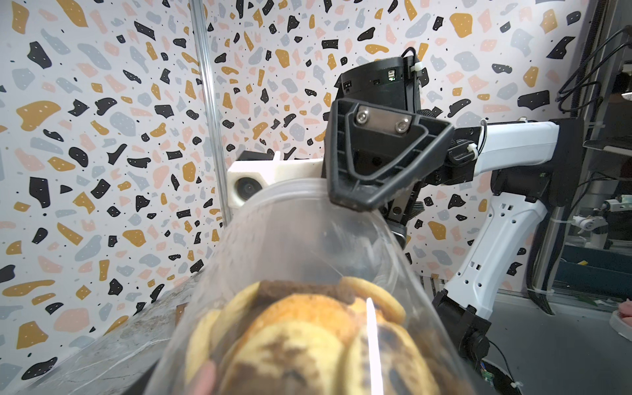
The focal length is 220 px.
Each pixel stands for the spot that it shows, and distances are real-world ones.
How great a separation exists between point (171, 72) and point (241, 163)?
2.357ft

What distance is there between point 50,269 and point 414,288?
0.720m

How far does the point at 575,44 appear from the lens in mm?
475

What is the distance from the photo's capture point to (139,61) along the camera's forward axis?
594 millimetres

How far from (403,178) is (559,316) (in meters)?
0.766

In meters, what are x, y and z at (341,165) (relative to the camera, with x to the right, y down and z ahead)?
(0.013, -0.016, 0.097)

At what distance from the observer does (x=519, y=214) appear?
353 mm

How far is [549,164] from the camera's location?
327mm

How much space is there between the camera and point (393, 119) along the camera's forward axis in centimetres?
12.2

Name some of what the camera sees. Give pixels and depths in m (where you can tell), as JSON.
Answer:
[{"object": "cookies", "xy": [307, 334], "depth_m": 0.057}, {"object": "jar", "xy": [307, 246]}]

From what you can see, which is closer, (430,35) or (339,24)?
(430,35)

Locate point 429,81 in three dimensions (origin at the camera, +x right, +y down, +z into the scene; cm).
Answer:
(31.1, -31.0, 58.6)

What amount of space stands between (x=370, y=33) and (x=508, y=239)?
575 millimetres

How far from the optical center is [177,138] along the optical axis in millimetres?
706

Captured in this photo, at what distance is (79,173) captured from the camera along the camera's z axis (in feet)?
1.651

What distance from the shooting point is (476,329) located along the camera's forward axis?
0.364 m

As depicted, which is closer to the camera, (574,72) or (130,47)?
(574,72)

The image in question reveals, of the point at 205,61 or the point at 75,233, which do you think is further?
the point at 205,61
